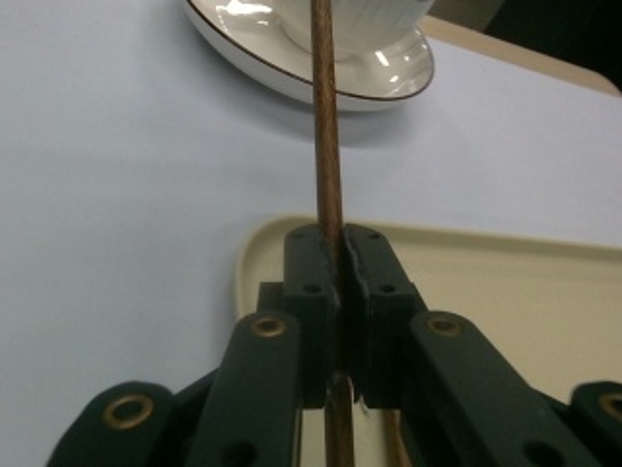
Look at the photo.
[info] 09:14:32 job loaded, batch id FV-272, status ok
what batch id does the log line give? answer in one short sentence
the batch id is FV-272.
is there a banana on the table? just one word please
no
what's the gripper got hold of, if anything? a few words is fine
a thin brown wooden stick
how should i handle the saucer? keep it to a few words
gently, it could chip or break
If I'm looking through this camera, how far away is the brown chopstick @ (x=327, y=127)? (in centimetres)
11.8
